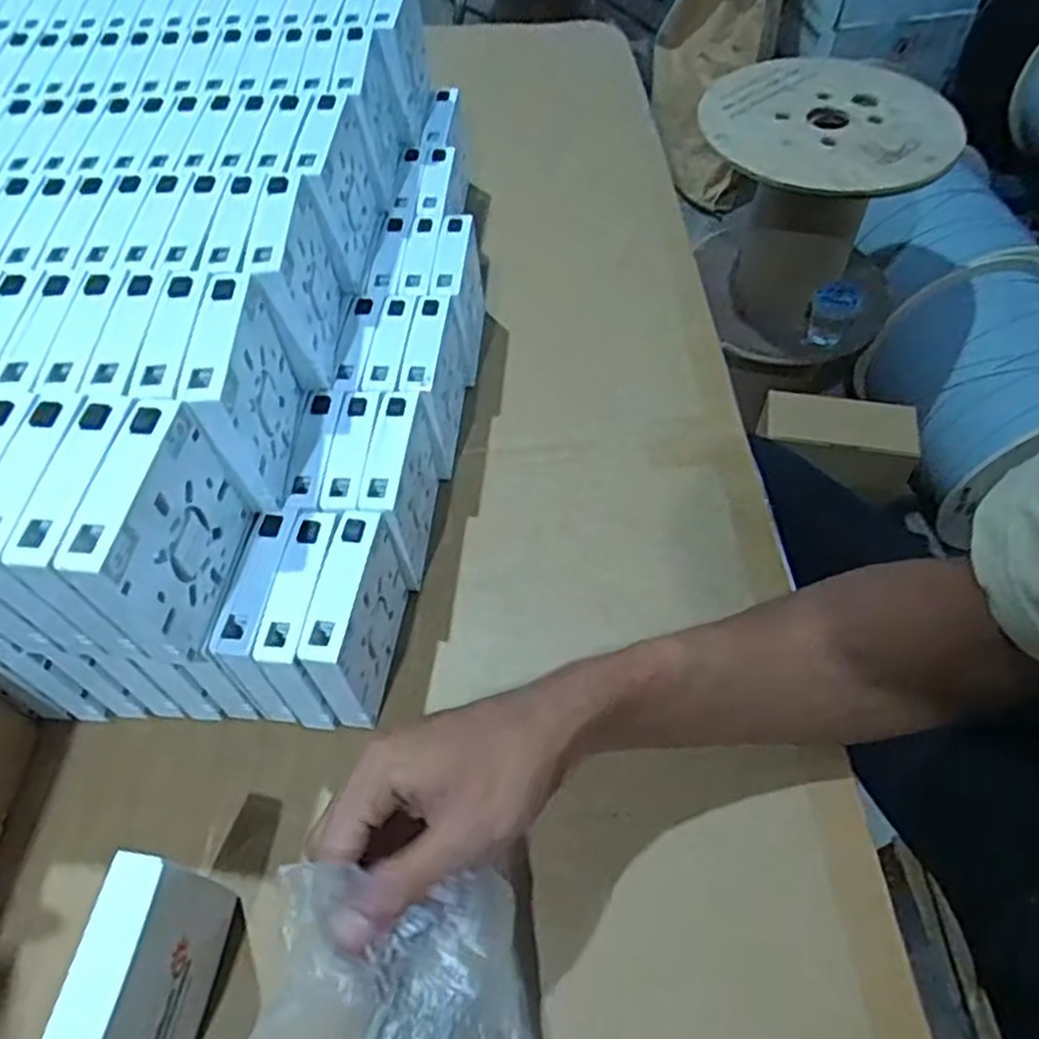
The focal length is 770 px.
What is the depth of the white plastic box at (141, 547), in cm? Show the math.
Edge pixels: (207, 440), (115, 626)
Physical size ≈ 9.2 cm
Size in pixels = √((207 - 115)² + (626 - 440)²) = 208 px
Distance = focal length × physical size / size in pixels = 770 × 9.2 / 208 = 34.1 cm
